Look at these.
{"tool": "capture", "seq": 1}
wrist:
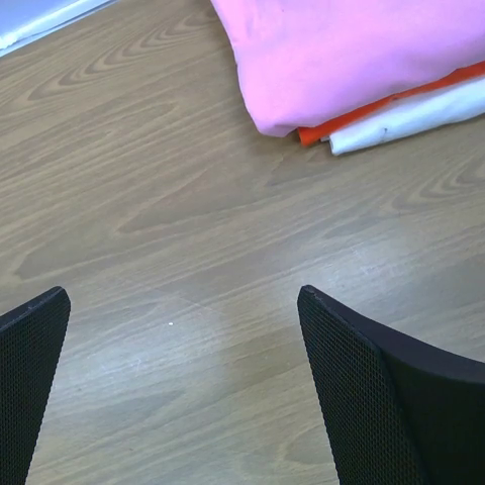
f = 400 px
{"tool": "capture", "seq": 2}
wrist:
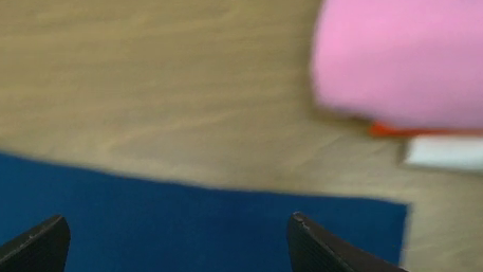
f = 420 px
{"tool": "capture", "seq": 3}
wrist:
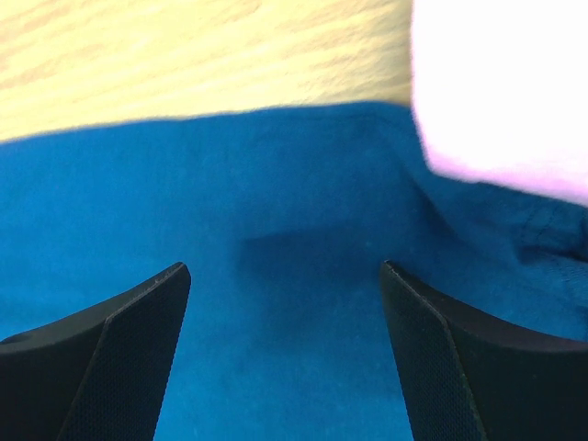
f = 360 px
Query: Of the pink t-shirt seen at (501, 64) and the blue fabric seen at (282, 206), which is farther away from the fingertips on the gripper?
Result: The pink t-shirt.
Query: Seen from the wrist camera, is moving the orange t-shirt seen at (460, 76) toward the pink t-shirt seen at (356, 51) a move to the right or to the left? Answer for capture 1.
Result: Left.
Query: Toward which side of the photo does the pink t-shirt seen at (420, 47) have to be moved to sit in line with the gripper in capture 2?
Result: Left.
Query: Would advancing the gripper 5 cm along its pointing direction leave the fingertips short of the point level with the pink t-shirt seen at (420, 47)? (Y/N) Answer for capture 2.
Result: Y.
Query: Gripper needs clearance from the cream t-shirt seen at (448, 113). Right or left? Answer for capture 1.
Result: Left.
